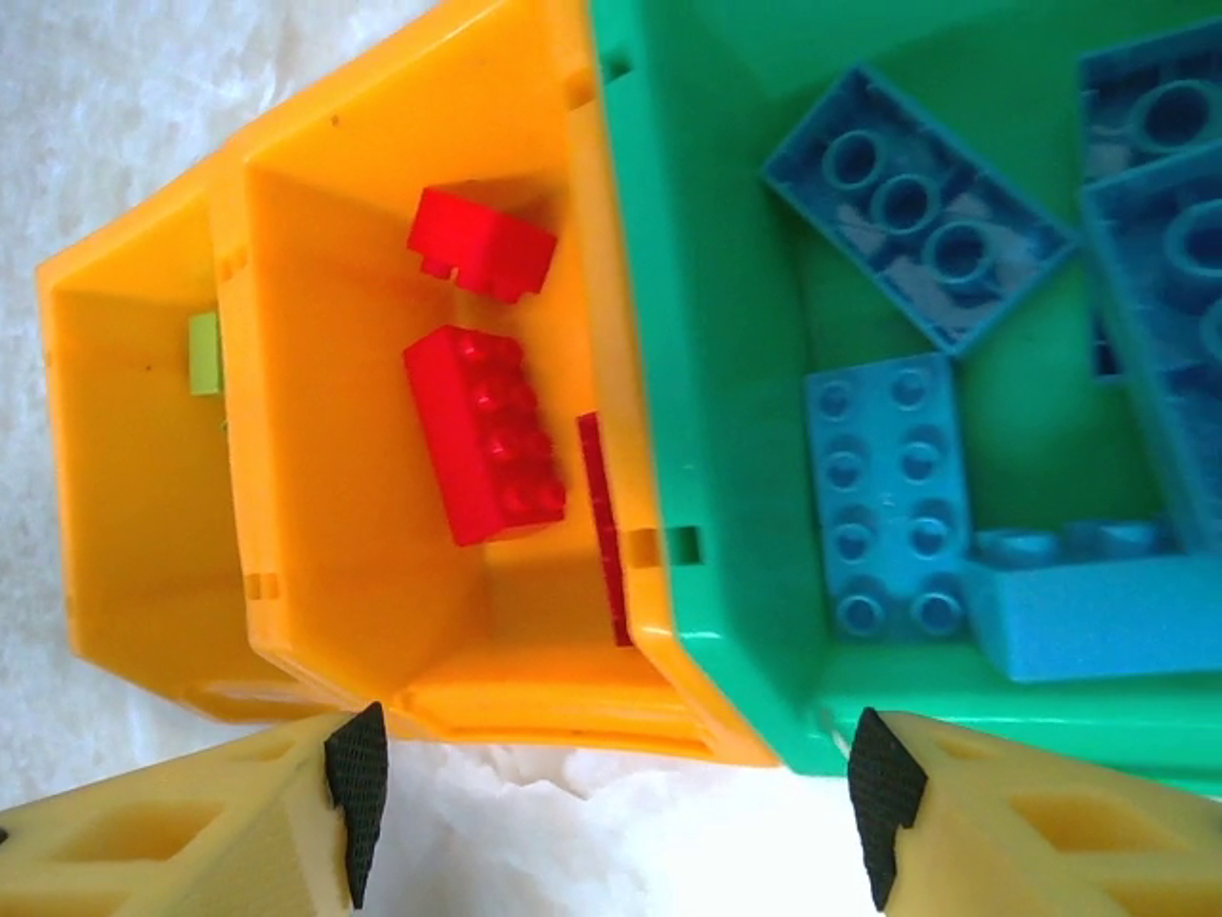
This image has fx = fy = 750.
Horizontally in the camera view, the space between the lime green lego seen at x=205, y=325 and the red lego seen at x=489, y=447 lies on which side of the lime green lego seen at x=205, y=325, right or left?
Right.
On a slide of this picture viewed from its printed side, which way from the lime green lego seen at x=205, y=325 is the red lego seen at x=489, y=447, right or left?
Right.
